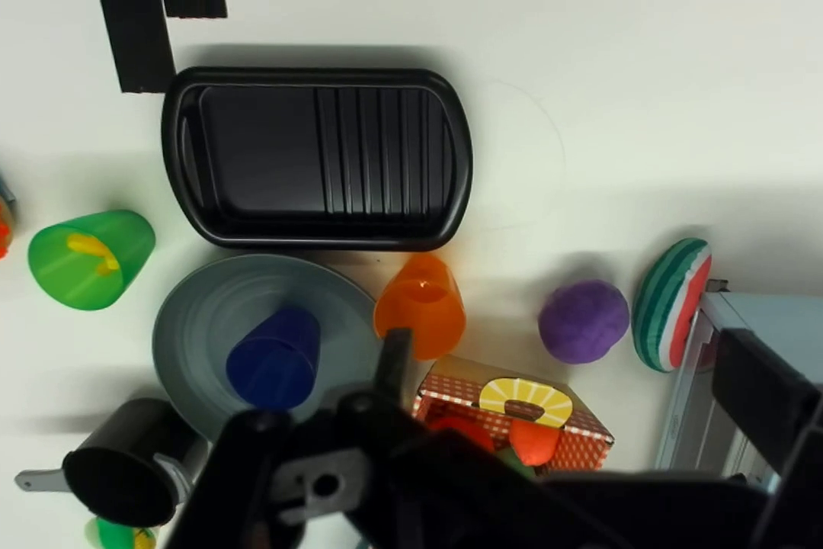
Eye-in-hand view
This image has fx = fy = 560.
width across the blue cup near column 276, row 359: 0.095 meters
farther target (the blue cup near column 276, row 359, the plate): The plate
depth of the orange cup near column 423, row 309: 0.526 meters
